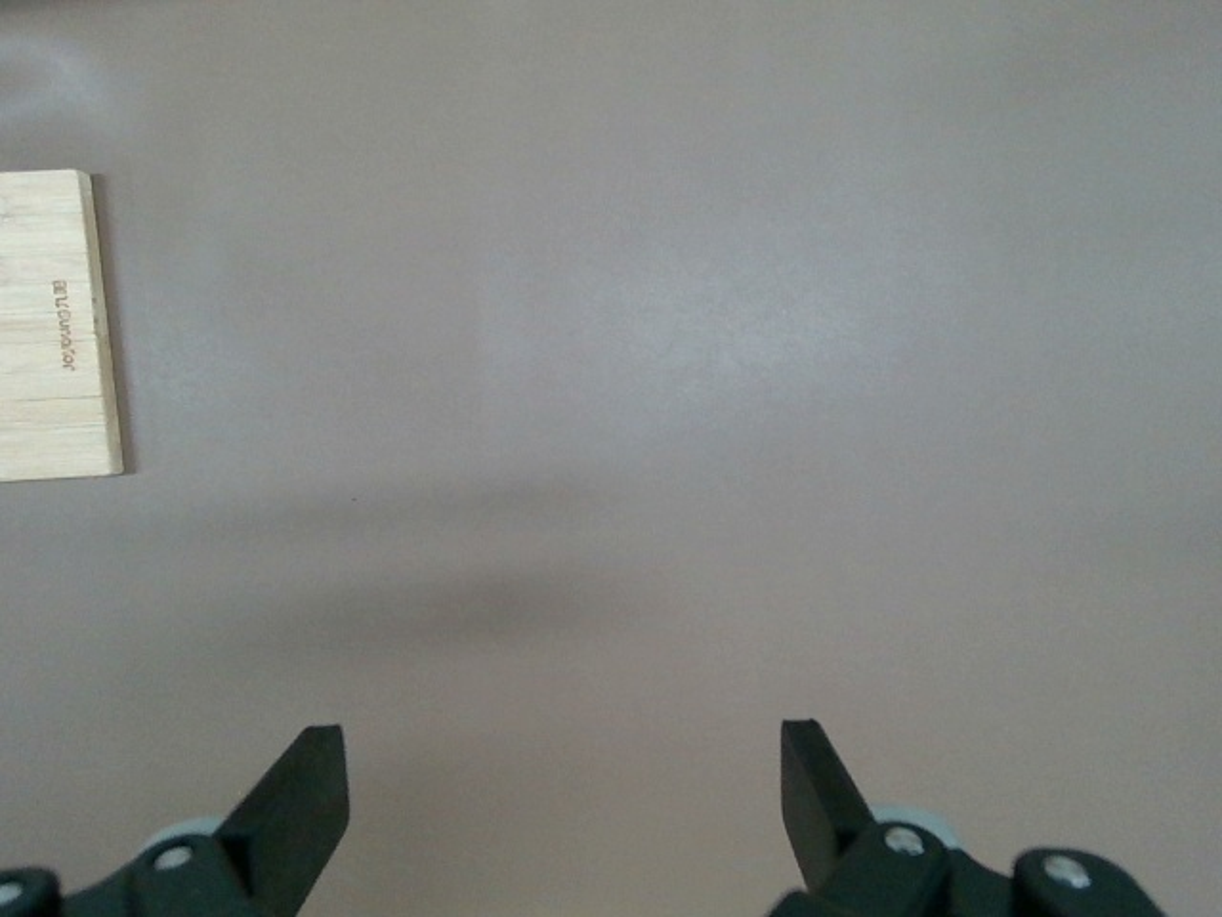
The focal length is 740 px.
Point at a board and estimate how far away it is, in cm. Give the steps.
Location: (58, 377)
Opposite edges: (61, 170), (61, 476)
Apparent size = 476 - 170 = 306 px
Real size ≈ 23.5 cm
Depth = focal length * real size / apparent size = 740 * 23.5 / 306 = 56.8 cm
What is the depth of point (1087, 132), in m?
0.571
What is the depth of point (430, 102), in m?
0.568
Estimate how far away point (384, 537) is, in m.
0.601
